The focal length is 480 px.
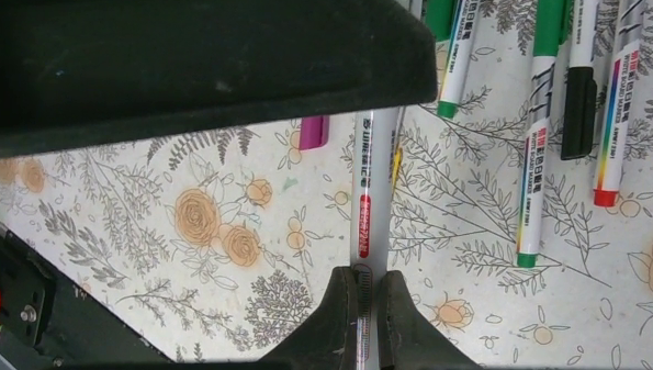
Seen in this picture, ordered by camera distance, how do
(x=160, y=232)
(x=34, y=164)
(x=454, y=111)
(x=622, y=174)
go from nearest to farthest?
(x=622, y=174), (x=454, y=111), (x=160, y=232), (x=34, y=164)

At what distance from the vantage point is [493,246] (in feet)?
0.776

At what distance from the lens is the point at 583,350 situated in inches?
8.61

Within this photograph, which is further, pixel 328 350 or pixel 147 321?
pixel 147 321

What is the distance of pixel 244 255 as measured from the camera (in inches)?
12.44

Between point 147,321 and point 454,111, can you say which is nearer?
point 454,111

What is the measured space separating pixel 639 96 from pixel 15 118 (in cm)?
22.5

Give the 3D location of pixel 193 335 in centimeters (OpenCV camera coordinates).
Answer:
(-9.5, 10.9, 34.6)

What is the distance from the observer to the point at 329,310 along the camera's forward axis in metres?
0.102

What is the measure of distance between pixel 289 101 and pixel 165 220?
0.287 m

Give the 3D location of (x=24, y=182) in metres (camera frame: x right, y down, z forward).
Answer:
(-0.250, -0.001, 0.422)

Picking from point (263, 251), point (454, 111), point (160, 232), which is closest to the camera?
point (454, 111)

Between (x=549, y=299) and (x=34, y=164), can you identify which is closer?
(x=549, y=299)

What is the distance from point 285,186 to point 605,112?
178mm

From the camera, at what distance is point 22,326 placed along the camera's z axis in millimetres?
432

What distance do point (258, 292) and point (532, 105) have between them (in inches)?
7.96

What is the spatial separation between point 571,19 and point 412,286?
6.09 inches

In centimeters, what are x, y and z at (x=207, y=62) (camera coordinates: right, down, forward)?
(-1.9, -2.0, 8.3)

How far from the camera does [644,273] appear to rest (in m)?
0.203

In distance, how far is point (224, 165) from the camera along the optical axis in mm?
317

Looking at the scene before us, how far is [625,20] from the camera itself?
196mm

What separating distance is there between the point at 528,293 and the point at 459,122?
94mm

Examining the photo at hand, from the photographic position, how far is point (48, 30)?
0.080m
